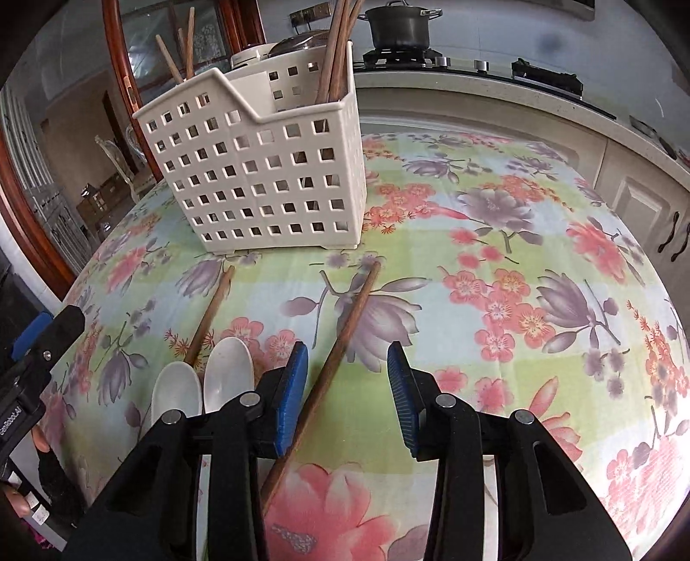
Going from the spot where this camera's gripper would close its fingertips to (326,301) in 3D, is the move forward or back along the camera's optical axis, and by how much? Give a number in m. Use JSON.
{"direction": "forward", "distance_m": 0.043}

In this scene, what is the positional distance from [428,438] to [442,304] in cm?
10.2

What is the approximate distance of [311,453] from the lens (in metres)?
0.110

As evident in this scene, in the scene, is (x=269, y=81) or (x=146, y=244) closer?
(x=269, y=81)

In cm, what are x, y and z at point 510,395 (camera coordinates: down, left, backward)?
(5.8, -8.7, -11.3)

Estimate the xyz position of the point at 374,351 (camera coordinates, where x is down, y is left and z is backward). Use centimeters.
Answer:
(3.6, -1.5, -14.5)

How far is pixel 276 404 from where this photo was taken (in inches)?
3.07

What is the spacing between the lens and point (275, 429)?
0.069 metres

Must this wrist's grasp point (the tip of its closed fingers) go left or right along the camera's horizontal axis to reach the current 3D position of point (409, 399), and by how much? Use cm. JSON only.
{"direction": "right", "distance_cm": 2.0}

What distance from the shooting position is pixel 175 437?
0.056 meters

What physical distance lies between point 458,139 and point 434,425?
1.369 ft

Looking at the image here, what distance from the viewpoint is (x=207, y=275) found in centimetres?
20.9

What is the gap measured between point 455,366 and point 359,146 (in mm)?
173

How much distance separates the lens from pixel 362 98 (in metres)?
0.566

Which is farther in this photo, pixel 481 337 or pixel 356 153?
pixel 356 153

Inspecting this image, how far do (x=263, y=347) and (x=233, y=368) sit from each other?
34 mm

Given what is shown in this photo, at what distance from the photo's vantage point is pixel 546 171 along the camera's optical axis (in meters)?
0.267

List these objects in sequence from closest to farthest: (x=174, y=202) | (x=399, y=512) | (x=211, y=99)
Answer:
(x=399, y=512)
(x=211, y=99)
(x=174, y=202)

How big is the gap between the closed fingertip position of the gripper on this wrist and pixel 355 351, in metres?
0.017

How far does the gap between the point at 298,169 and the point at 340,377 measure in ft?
0.406

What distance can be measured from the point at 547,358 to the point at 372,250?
5.66 inches

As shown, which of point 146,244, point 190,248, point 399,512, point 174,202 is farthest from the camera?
point 174,202

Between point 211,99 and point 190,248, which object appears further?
point 190,248

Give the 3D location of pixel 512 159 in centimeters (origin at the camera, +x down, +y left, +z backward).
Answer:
(-17.8, -23.4, -29.2)

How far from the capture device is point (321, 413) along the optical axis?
12.4cm

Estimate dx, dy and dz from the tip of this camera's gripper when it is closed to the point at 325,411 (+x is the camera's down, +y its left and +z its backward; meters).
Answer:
(0.027, 0.012, 0.004)

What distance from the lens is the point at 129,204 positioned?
2.798m
